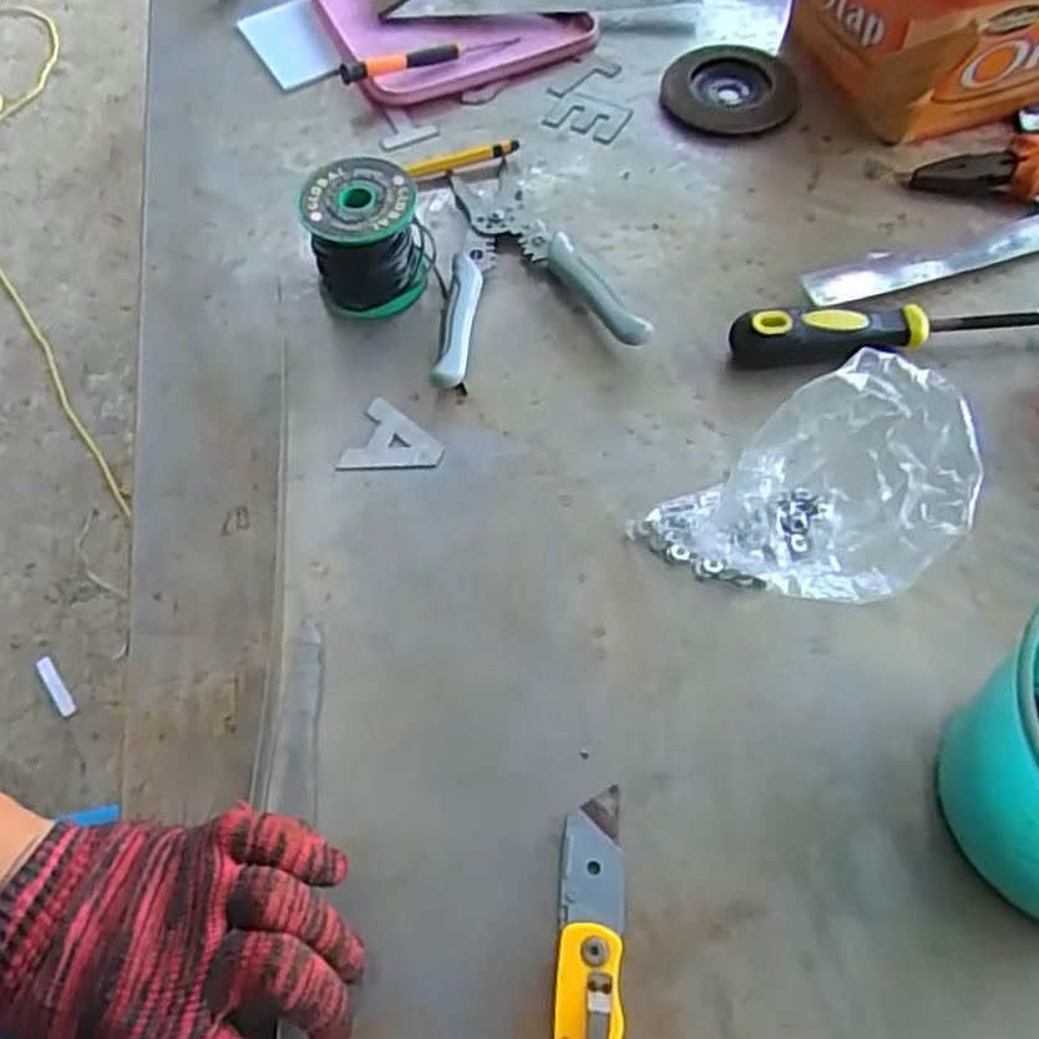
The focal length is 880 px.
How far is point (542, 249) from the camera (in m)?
0.546
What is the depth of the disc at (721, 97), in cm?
64.0
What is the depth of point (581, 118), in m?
0.641
